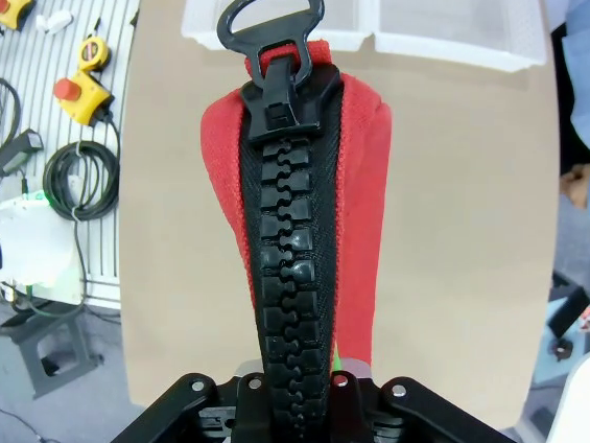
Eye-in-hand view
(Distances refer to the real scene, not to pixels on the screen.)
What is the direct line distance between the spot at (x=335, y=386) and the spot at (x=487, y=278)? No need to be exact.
41 centimetres
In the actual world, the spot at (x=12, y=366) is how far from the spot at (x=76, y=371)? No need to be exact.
31 centimetres
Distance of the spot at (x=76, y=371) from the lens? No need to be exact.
131 centimetres
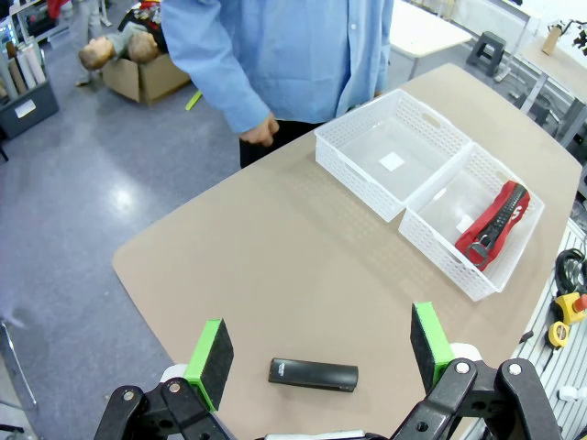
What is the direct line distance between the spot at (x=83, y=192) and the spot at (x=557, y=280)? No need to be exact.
220 centimetres
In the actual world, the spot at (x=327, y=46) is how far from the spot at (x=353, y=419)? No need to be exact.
67 centimetres
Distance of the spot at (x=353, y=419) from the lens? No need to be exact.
41 centimetres
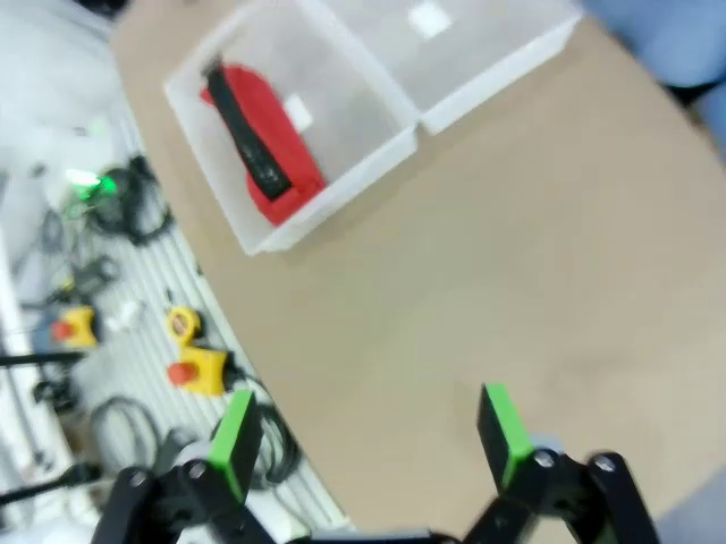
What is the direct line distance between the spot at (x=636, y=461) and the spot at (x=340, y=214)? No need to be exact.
43 centimetres
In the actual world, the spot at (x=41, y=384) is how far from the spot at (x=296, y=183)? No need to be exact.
83 centimetres
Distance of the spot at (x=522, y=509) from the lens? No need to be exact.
9 centimetres
